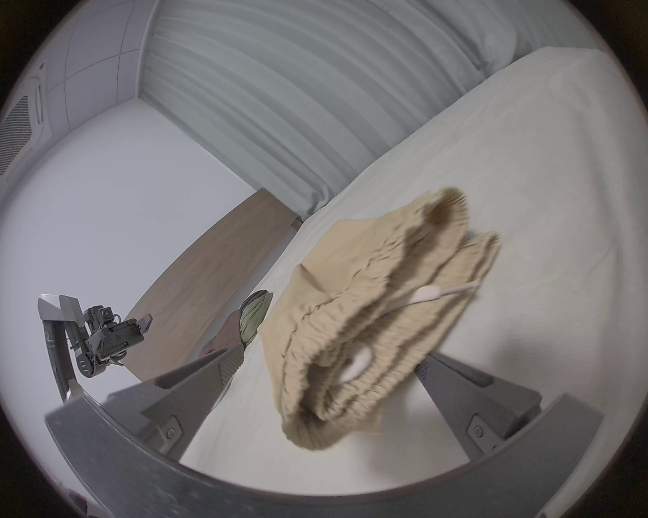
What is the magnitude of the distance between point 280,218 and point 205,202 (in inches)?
22.71

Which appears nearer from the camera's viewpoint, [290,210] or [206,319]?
[206,319]

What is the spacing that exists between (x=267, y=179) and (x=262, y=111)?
1.613ft

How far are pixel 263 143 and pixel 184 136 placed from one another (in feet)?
2.943

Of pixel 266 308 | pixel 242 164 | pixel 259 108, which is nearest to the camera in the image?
pixel 266 308

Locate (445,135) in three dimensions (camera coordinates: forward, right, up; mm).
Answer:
(315, 298, 303)

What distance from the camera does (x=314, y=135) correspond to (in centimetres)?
92.2

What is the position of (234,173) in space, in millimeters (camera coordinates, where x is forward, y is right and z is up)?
(1302, -756, 737)

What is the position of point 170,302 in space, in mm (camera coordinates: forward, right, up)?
(735, -810, -227)

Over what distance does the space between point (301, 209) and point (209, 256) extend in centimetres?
73.9

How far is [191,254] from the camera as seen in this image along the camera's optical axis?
88.8 centimetres

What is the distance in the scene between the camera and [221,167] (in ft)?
4.093

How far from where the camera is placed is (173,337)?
0.680 metres

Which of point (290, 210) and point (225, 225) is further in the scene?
point (290, 210)

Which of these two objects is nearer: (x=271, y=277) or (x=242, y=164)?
(x=271, y=277)

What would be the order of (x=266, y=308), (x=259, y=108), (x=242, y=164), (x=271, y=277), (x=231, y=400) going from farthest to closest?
(x=242, y=164), (x=259, y=108), (x=271, y=277), (x=266, y=308), (x=231, y=400)

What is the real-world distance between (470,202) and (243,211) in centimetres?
130.1

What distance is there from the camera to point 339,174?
108.2 cm

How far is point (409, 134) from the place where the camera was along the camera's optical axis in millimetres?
739

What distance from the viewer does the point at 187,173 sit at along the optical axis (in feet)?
3.489

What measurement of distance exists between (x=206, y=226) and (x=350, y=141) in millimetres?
1064

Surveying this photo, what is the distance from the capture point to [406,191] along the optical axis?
0.280 meters

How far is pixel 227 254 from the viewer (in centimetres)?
101.3
